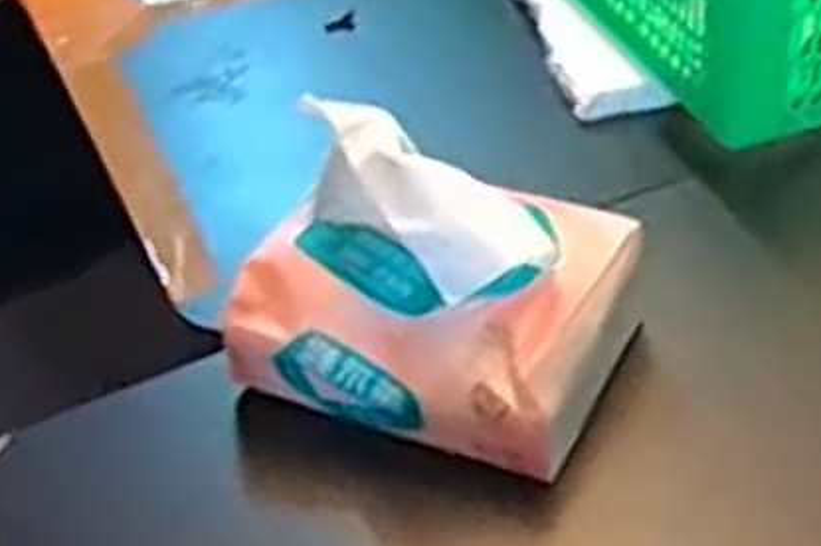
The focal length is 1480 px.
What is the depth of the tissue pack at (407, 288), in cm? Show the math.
Endpoints: (248, 255), (605, 389)
Actual size ≈ 14.2 cm
Size in pixels = √((605 − 248)² + (389 − 255)²) = 381 px
Depth = focal length × actual size ÷ size in pixels = 1480 × 14.2 ÷ 381 = 55.2 cm
